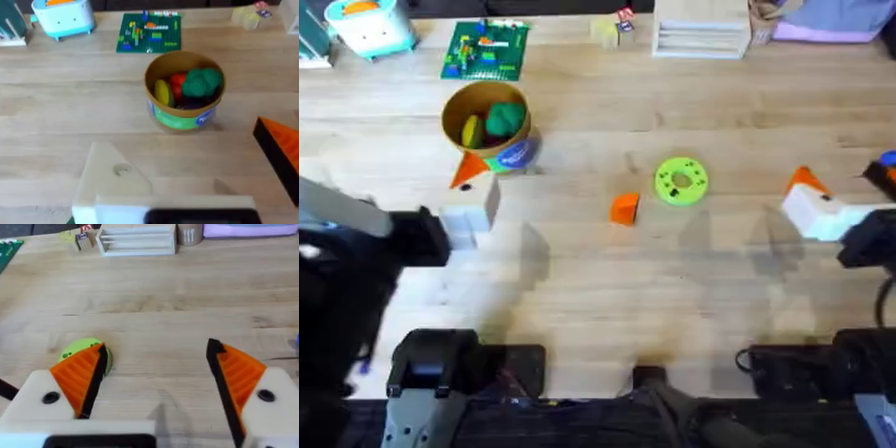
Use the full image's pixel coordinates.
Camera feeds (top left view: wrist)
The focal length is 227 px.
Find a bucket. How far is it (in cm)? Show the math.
Pixel: (183, 93)
Opposite edges: (185, 51), (185, 130)
Size in the image = 130 - 51 = 79 px
Actual size ~ 14.9 cm
Depth = focal length * actual size / size in the image = 227 * 14.9 / 79 = 42.8 cm
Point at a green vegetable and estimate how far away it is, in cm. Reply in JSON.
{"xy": [203, 81], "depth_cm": 38.5}
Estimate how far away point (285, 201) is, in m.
0.376
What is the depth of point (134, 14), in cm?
65.6
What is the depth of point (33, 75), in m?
0.557
